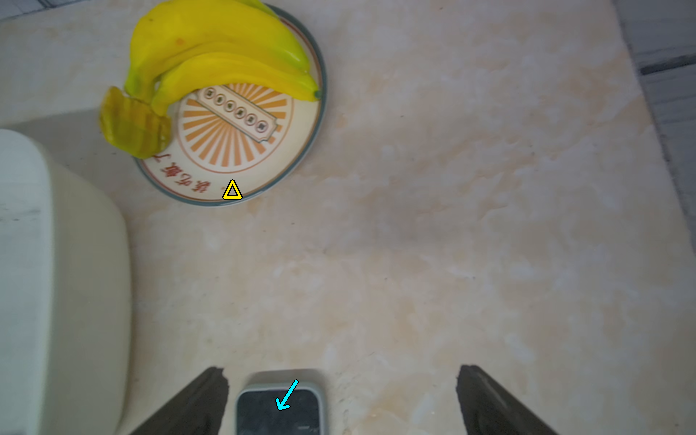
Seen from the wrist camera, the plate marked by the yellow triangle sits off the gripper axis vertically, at 1.6 centimetres up.
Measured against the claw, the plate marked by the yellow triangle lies left.
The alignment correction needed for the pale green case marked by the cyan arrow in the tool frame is 5.3 centimetres to the left and 12.4 centimetres down.
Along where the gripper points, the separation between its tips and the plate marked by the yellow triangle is 15.3 centimetres.
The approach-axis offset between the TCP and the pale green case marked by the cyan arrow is 5.3 centimetres.
